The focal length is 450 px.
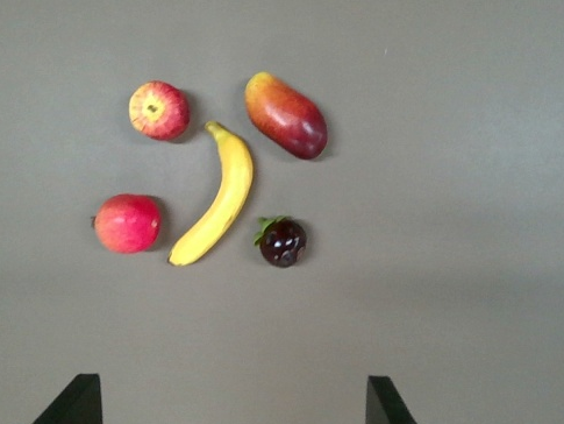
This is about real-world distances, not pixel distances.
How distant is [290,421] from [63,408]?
557mm

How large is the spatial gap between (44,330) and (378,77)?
57.4cm

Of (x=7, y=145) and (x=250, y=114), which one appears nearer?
(x=250, y=114)

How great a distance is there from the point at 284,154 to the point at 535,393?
1.497 ft

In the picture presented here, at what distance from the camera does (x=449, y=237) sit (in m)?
0.585

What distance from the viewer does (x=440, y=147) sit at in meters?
0.576

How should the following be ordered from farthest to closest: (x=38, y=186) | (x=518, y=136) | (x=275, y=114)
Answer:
1. (x=38, y=186)
2. (x=518, y=136)
3. (x=275, y=114)

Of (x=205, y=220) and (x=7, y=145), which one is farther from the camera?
(x=7, y=145)

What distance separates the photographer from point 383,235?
0.589 m

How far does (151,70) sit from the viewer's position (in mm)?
586

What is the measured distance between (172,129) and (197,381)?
34.7 centimetres

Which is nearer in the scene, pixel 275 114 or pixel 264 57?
pixel 275 114

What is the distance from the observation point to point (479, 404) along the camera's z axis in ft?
1.976

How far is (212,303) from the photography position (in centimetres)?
60.9

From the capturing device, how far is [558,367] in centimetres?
59.2

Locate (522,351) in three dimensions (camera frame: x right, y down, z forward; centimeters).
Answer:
(31.4, 18.2, 59.3)

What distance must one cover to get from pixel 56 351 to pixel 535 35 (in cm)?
75.7

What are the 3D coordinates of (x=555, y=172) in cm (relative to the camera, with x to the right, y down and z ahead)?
(33.8, -4.8, 57.2)

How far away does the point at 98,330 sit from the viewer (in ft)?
2.041

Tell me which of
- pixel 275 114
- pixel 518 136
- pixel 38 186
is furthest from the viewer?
pixel 38 186

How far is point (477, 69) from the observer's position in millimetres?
566

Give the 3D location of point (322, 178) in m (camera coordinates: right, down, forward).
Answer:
(0.052, -0.042, 0.587)
